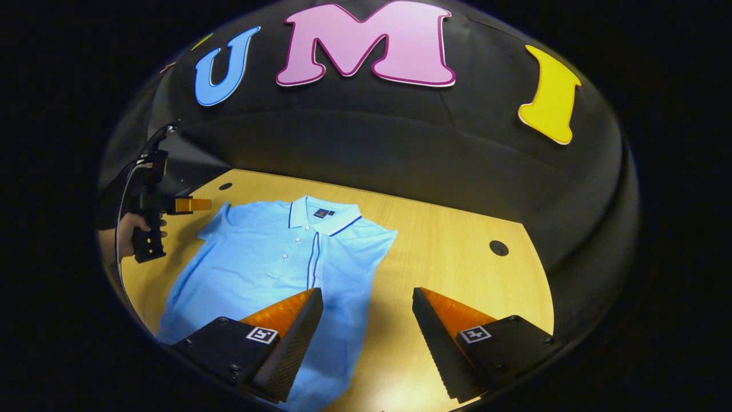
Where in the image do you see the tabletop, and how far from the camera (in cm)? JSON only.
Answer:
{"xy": [498, 248], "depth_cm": 34.1}

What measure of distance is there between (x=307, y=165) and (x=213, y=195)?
360 millimetres

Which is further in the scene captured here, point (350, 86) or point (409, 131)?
point (409, 131)

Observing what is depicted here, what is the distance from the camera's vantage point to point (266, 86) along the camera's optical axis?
276 mm

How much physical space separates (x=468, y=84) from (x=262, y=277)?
51.5cm

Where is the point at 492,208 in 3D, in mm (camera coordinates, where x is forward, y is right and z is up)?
(422, 345, 6)

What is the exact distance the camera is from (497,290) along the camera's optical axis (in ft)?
0.81

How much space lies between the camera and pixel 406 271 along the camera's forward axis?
0.29m

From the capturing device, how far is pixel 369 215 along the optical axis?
1.387 feet

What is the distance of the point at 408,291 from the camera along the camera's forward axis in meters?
0.26

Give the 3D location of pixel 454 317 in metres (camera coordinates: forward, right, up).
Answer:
(0.086, 0.054, -0.075)

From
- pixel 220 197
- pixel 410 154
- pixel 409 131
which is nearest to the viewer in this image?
pixel 409 131

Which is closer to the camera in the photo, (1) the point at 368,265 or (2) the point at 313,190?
(1) the point at 368,265

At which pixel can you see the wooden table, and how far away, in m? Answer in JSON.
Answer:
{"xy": [446, 246], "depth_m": 0.348}

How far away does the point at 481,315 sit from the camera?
81mm

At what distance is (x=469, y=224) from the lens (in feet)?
1.35

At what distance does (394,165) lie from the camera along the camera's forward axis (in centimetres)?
40.9

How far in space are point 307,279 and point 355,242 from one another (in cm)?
12.2

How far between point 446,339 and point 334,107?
0.41 metres
